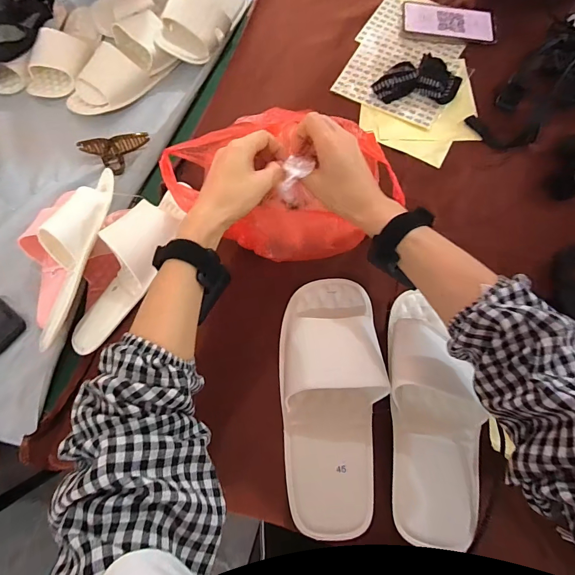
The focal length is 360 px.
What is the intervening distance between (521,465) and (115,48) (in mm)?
877

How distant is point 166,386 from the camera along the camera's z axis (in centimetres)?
27.5

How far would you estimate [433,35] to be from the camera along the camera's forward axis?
620mm

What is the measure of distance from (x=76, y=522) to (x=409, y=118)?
0.618 meters

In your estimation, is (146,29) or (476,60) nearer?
(476,60)

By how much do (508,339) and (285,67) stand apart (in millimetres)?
549

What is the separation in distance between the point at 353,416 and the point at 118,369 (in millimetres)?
251

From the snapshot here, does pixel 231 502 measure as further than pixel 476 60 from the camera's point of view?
No

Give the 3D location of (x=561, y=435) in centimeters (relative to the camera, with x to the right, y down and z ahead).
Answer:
(18.0, 9.8, 23.7)

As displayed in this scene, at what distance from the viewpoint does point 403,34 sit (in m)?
0.619

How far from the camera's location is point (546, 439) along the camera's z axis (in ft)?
0.812

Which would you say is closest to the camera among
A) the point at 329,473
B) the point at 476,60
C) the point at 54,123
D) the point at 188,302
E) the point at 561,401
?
the point at 561,401

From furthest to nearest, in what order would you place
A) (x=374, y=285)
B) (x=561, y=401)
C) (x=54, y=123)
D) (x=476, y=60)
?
(x=54, y=123)
(x=476, y=60)
(x=374, y=285)
(x=561, y=401)

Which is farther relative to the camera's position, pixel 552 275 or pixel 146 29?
pixel 146 29

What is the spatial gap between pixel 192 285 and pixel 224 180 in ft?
0.340

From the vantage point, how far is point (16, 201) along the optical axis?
2.098 ft

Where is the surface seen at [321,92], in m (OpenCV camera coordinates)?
(0.056, -0.319, 0.590)

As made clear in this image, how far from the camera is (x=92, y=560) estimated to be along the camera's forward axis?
0.207 metres

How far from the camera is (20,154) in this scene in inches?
25.22

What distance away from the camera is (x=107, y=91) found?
67.5 cm

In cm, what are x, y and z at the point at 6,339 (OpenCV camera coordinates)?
(-42.2, 7.8, 54.1)

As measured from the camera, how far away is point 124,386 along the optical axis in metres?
0.260

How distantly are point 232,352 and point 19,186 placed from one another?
19.90 inches
